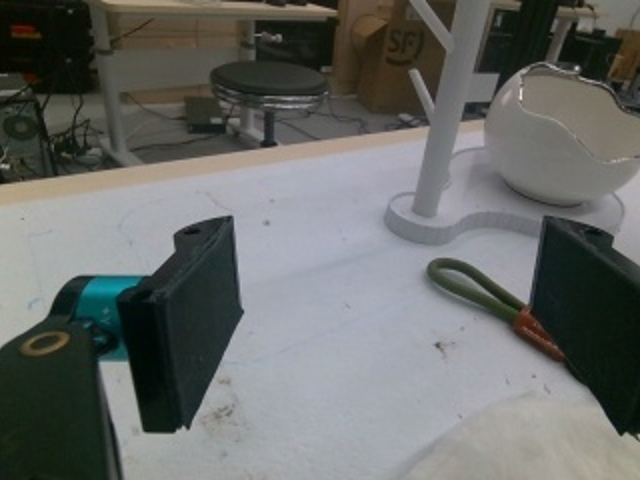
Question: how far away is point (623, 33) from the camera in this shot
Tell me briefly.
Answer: The depth is 3336 millimeters.

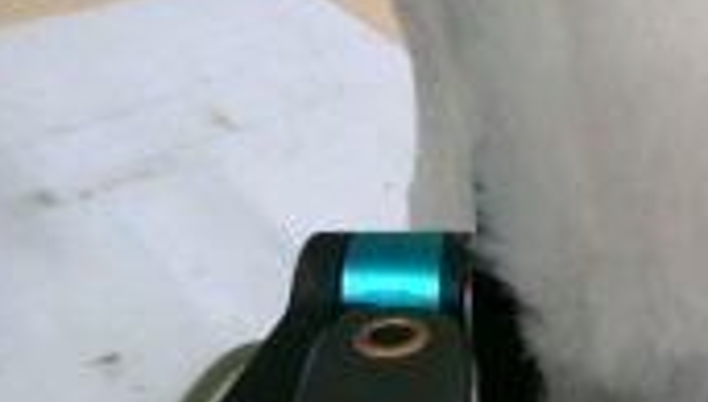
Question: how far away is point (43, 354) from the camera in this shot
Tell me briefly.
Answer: The depth is 390 millimeters.

